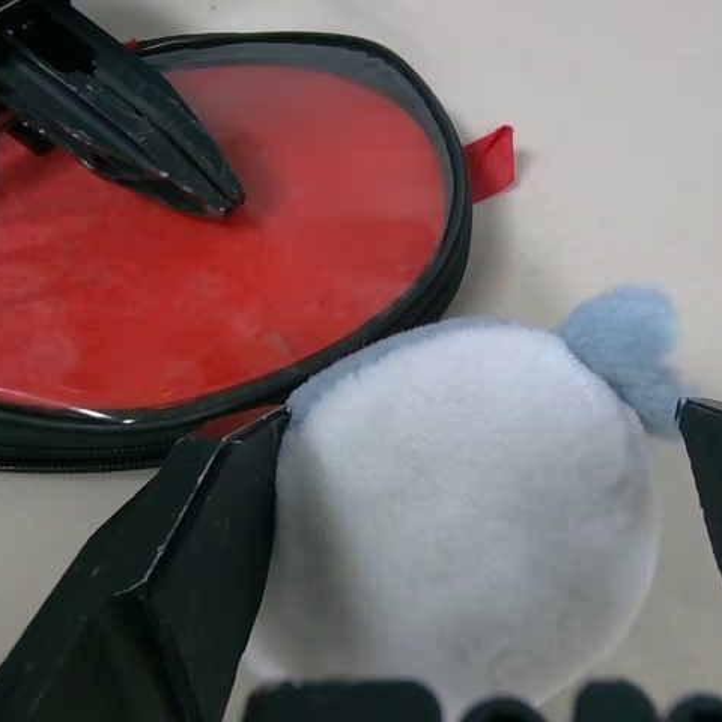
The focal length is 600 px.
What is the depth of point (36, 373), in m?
0.154
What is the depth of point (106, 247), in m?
0.175
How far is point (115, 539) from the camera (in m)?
0.062
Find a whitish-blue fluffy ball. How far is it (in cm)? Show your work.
Pixel: (461, 480)
Edges: (278, 457), (658, 522)
Span in the image = sqrt((658 - 278)^2 + (522 - 457)^2) = 386 px
Physical span: about 6.1 cm
Depth = focal length * physical span / span in the image = 600 * 6.1 / 386 = 9.5 cm
